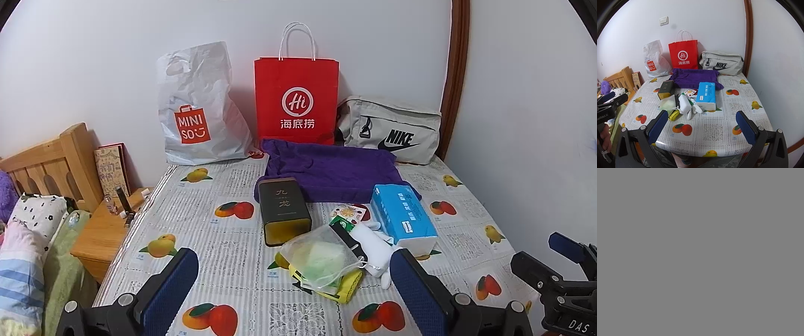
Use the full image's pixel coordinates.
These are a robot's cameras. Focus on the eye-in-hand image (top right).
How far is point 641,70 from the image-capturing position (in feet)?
2.568

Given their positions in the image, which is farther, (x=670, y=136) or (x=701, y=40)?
(x=701, y=40)

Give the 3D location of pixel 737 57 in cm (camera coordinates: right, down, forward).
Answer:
(29.6, -25.5, 57.8)

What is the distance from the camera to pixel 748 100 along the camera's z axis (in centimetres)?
39.8

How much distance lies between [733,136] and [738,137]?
0.063 feet

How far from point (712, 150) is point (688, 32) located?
0.825 metres

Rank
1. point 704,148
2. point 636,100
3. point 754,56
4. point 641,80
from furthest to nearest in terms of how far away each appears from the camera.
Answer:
point 641,80, point 754,56, point 636,100, point 704,148

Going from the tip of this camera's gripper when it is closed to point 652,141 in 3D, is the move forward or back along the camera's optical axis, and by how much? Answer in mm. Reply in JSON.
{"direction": "back", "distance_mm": 72}

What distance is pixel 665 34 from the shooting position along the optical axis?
571 millimetres

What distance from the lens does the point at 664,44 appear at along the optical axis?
636 mm

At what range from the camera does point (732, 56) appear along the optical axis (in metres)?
0.580

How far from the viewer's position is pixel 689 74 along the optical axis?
0.647 meters

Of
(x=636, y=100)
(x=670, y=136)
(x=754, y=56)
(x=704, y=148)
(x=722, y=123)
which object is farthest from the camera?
(x=754, y=56)

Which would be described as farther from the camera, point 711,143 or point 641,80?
point 641,80

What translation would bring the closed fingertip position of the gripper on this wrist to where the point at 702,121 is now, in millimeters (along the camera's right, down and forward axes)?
(-1, 106, 190)

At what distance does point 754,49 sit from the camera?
56.8 centimetres

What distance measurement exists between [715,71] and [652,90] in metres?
0.496

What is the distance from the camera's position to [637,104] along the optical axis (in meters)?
0.383

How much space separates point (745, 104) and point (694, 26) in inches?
28.45

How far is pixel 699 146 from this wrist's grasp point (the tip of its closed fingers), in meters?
0.202

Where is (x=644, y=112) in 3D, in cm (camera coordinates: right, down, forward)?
(-32.2, 13.6, 34.6)

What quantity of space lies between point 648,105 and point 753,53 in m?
0.939

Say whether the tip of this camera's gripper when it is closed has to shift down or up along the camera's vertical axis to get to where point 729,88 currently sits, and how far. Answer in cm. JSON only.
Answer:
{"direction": "up", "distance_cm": 3.3}

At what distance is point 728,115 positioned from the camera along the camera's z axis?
1.089 feet

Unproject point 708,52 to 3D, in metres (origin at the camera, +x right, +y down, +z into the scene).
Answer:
(0.054, -0.282, 0.591)

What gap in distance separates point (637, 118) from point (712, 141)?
397mm
